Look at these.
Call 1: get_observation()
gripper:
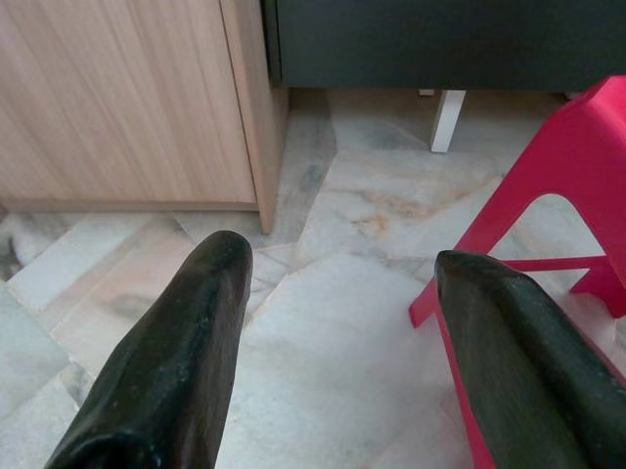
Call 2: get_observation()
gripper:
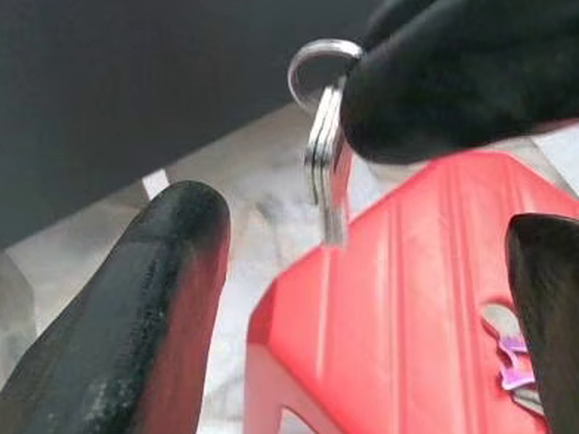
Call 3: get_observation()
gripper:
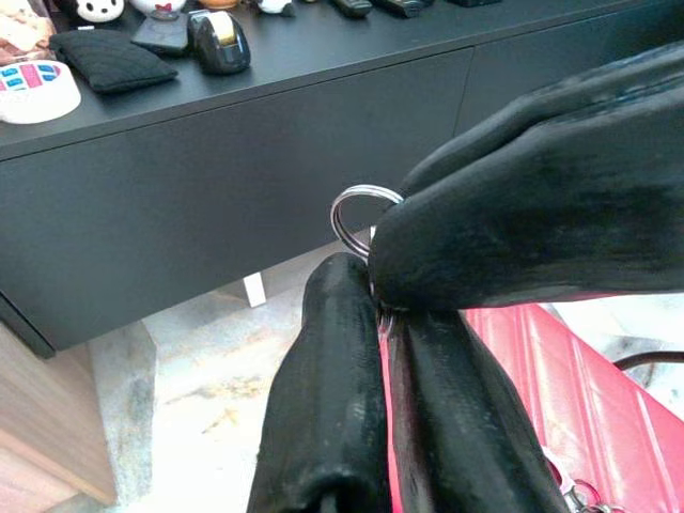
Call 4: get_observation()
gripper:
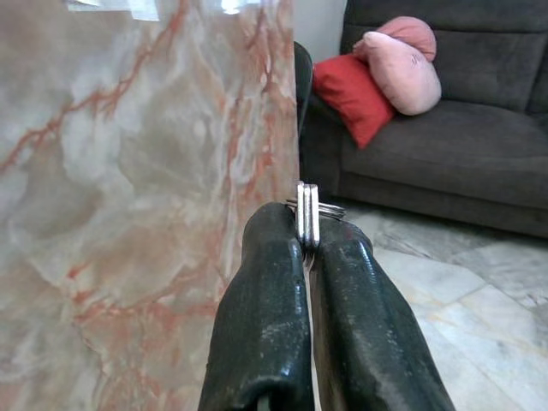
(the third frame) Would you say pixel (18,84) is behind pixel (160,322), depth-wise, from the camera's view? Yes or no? No
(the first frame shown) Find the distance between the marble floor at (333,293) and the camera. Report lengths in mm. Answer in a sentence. The picture puts the marble floor at (333,293) at a depth of 716 mm.
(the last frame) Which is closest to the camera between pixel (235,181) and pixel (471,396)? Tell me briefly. Depth-wise, of pixel (235,181) and pixel (471,396), the nearer is pixel (235,181).
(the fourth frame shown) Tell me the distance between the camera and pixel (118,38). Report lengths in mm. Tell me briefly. The camera is separated from pixel (118,38) by 274 mm.
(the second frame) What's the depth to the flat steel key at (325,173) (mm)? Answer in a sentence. The z-distance from the camera to the flat steel key at (325,173) is 105 mm.
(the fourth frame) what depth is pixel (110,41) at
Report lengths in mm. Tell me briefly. Pixel (110,41) is at a depth of 266 mm.
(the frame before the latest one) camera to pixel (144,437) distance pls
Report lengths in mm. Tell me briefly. Pixel (144,437) has a depth from the camera of 833 mm.
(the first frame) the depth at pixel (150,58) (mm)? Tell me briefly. Pixel (150,58) lies at roughly 515 mm from the camera.
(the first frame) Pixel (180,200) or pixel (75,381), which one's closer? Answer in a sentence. Between pixel (75,381) and pixel (180,200), the lens is nearest to pixel (75,381).
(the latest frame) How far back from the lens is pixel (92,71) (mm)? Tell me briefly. Looking through the camera, pixel (92,71) is about 255 mm away.
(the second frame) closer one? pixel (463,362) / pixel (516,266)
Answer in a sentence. Of pixel (463,362) and pixel (516,266), the shallower in depth is pixel (516,266).
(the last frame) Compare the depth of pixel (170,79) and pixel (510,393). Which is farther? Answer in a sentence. Of pixel (170,79) and pixel (510,393), the more remote from the camera is pixel (510,393).
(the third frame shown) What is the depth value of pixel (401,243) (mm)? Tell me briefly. From the lens, pixel (401,243) is about 70 mm away.
